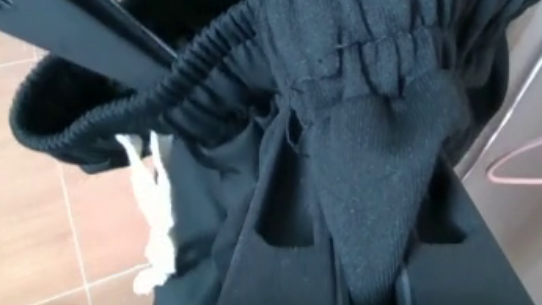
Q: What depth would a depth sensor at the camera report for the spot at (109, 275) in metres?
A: 1.27
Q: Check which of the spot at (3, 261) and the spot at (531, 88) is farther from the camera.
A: spot at (3, 261)
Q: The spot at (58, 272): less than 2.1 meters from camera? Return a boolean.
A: True
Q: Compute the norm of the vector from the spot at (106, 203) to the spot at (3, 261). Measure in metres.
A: 0.26
